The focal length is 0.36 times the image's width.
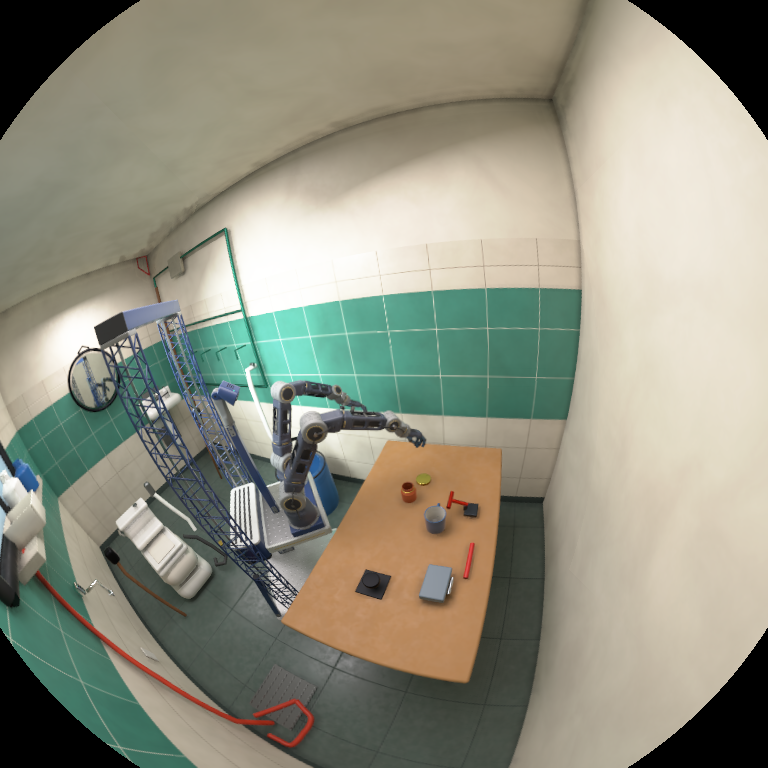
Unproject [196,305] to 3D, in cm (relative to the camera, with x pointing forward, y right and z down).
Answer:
(222.0, -187.6, -78.5)

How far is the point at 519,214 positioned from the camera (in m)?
1.098

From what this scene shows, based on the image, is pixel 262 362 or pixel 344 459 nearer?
pixel 262 362

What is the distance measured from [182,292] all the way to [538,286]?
3.131 metres

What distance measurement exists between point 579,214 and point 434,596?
179.0cm

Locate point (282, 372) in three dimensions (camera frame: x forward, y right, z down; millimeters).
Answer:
(2161, -840, -95)

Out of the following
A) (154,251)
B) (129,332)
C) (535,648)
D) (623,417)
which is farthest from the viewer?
(154,251)

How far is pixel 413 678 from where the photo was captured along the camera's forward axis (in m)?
0.890

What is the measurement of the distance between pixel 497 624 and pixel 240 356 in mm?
2887

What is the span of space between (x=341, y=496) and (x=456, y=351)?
5.518 ft

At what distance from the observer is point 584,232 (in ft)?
3.107

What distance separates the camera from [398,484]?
4.344ft

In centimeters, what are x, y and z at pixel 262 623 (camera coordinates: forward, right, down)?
(124.8, -84.1, 165.8)

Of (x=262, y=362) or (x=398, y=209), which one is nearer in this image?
(x=398, y=209)

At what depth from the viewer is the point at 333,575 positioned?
0.895 metres

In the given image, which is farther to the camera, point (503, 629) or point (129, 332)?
point (503, 629)

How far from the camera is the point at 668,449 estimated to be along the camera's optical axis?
0.429 meters

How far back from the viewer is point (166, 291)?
2.328 meters

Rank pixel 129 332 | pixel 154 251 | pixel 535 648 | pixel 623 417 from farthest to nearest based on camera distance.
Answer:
pixel 154 251 → pixel 535 648 → pixel 623 417 → pixel 129 332

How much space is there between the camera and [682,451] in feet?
1.197

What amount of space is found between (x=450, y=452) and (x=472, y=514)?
466mm

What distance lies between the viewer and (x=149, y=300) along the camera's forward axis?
236.7 cm

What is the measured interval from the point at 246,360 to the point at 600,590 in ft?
9.284
